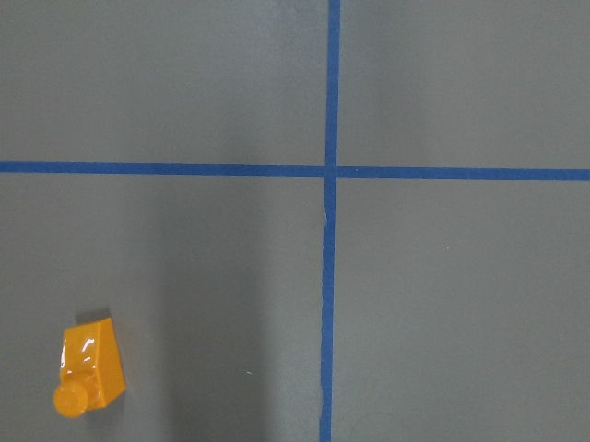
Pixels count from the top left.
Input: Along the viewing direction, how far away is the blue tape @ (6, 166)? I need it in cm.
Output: I'd estimate 36.7 cm.
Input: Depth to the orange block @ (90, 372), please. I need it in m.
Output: Roughly 0.333 m from the viewpoint.
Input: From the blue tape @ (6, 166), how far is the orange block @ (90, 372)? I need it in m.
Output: 0.192 m
